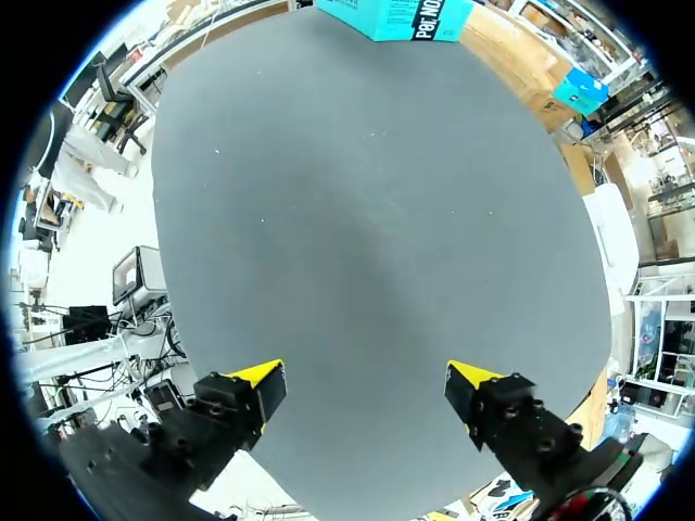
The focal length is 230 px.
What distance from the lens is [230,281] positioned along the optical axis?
0.221m

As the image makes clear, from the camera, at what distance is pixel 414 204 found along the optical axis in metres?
0.239

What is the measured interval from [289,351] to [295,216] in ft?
0.466

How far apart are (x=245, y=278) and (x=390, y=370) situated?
0.183m

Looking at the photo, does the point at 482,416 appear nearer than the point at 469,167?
Yes

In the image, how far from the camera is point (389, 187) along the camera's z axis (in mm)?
239

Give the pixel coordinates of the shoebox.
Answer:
(397,16)

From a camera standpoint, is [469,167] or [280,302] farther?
[469,167]

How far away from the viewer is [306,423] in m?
0.218

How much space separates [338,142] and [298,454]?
38.7 centimetres

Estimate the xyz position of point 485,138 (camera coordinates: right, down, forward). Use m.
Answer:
(0.183, -0.203, 0.255)

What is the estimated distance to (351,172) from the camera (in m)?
0.237

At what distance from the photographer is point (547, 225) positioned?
0.254m

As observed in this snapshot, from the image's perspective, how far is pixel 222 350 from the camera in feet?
0.709

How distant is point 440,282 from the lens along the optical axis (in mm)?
236

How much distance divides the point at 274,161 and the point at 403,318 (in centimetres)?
23.3

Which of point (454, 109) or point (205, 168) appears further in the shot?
point (454, 109)

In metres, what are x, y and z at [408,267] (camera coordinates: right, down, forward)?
(0.049, -0.009, 0.235)
